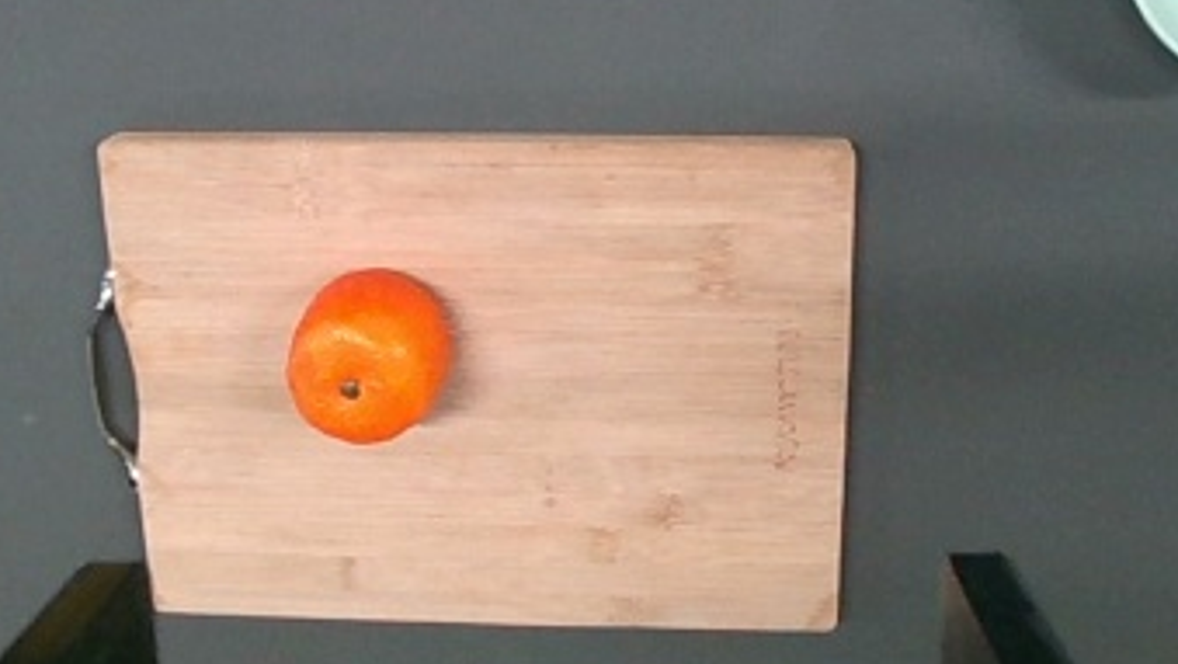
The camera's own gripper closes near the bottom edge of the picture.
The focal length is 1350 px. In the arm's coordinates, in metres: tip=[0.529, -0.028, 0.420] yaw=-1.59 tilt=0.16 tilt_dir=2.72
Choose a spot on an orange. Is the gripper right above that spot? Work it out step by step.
Orange: at (370, 352)
Spot straight below the gripper: (678, 46)
Error right in the image ≈ -0.125 m
Error up in the image ≈ -0.114 m
Image right, in the arm's axes = (cos(yaw), sin(yaw)) = (cos(-1.59), sin(-1.59)) = (-0.019, -1.000)
Image up, in the arm's axes = (-sin(yaw), cos(yaw)) = (1.000, -0.019)
Move = error right * image right + error up * image up = -0.125 * (-0.019, -1.000) + (-0.114) * (1.000, -0.019) = (-0.112, 0.127) m
New position = tip + move = (0.529, -0.028) + (-0.112, 0.127) = (0.417, 0.099) m
Length of the move = sqrt((-0.112)^2 + 0.127^2) = 0.169 m
Lined up (within 0.02 m)? 0.169 >= 0.02, so no
